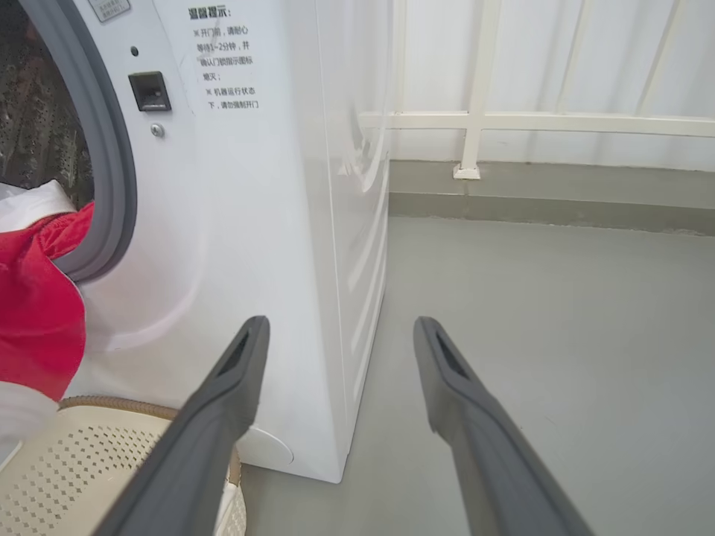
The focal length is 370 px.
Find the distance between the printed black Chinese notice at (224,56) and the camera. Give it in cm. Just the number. 18.6
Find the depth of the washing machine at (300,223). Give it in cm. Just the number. 23.4
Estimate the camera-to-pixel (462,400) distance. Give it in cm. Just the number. 7.8
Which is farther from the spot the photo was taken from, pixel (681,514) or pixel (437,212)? pixel (437,212)
